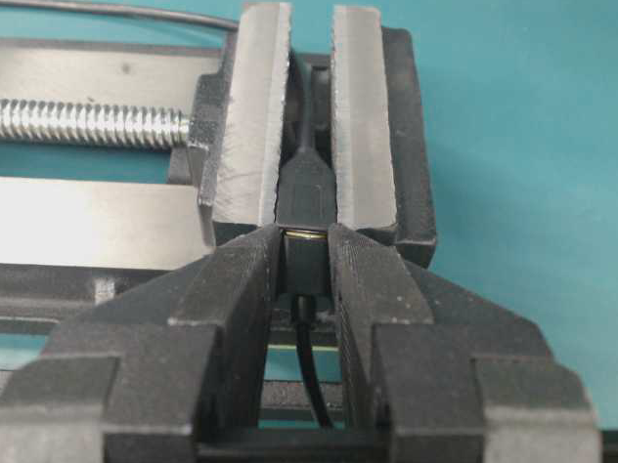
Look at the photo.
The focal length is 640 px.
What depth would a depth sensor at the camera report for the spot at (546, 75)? Depth: 31.9 centimetres.
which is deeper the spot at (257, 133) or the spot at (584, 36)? The more distant is the spot at (584, 36).
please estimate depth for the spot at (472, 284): 23.4 centimetres or so.
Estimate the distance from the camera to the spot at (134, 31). Around 30.8 centimetres.
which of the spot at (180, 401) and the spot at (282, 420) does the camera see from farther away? The spot at (282, 420), I'd say.
